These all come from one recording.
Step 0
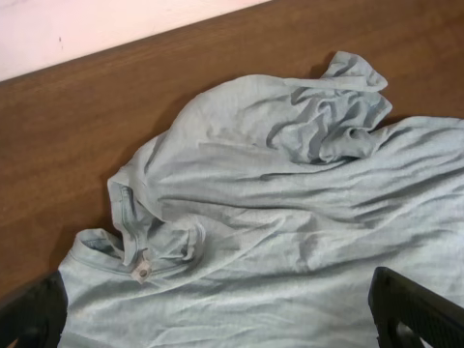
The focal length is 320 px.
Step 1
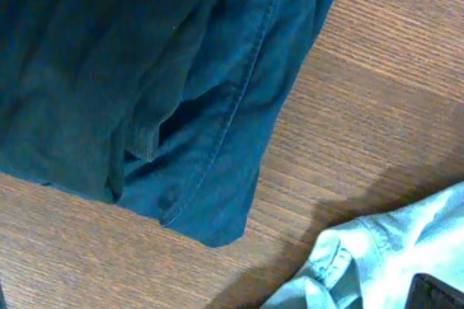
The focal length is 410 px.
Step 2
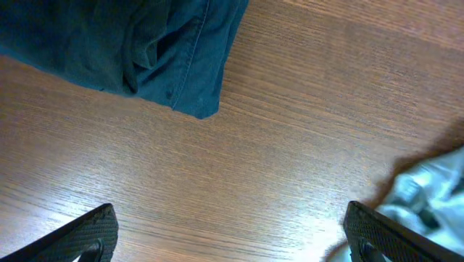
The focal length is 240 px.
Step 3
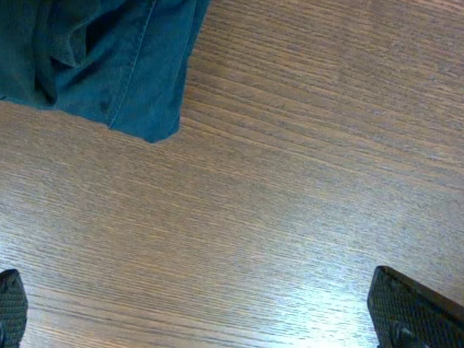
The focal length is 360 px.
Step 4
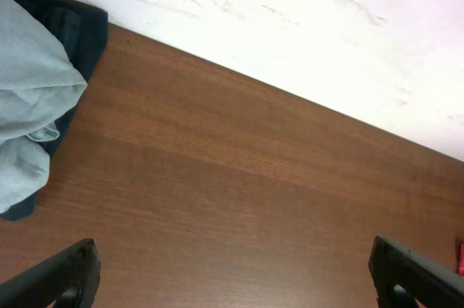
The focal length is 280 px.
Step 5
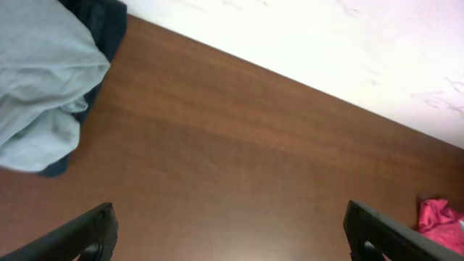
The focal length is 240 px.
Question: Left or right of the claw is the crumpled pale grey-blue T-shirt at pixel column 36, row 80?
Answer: left

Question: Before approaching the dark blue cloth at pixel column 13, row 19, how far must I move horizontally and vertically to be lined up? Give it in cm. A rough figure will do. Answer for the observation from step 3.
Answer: 8cm to the left, then 6cm up

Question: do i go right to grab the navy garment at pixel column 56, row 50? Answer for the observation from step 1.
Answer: nope

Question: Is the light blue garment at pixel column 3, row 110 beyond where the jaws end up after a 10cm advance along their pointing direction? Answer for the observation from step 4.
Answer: yep

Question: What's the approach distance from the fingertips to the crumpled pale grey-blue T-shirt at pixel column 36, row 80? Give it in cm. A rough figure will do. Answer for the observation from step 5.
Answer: 18cm

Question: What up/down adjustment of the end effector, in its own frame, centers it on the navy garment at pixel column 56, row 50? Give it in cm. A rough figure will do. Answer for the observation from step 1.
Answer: 4cm up

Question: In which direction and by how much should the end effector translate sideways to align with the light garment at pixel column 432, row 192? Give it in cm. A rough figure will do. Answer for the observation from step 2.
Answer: 21cm to the right

